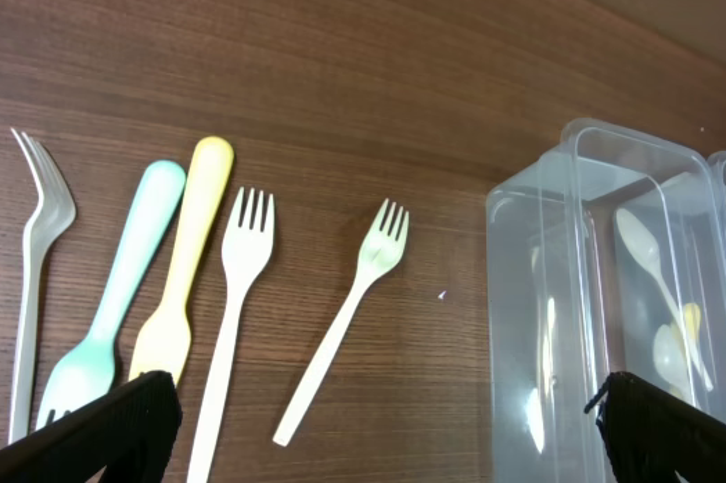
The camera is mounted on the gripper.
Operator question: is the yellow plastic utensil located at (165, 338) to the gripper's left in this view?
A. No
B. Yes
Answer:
B. Yes
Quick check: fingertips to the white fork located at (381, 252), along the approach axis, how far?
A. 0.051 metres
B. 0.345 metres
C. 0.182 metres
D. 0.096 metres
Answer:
C. 0.182 metres
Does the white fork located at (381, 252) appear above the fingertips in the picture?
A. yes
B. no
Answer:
A. yes
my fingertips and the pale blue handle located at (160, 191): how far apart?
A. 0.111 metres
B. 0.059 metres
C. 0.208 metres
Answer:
C. 0.208 metres
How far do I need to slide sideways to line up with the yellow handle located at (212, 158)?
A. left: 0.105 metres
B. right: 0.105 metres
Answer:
A. left: 0.105 metres
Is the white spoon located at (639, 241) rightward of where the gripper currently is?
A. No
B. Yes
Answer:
B. Yes
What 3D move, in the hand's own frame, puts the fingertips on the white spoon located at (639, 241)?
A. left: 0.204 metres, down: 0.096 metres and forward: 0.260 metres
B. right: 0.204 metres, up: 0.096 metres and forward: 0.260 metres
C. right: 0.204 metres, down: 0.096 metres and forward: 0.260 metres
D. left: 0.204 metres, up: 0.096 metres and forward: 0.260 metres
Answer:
C. right: 0.204 metres, down: 0.096 metres and forward: 0.260 metres
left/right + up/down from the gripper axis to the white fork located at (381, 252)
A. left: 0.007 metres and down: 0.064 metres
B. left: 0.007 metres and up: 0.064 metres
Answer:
A. left: 0.007 metres and down: 0.064 metres
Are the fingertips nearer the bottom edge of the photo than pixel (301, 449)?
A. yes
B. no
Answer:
B. no
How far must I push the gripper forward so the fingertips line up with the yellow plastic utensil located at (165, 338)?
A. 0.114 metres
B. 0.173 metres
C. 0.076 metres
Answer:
A. 0.114 metres
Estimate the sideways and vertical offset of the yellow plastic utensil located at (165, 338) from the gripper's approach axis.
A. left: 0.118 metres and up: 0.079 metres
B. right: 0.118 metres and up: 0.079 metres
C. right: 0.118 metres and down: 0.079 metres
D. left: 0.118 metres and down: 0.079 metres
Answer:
D. left: 0.118 metres and down: 0.079 metres
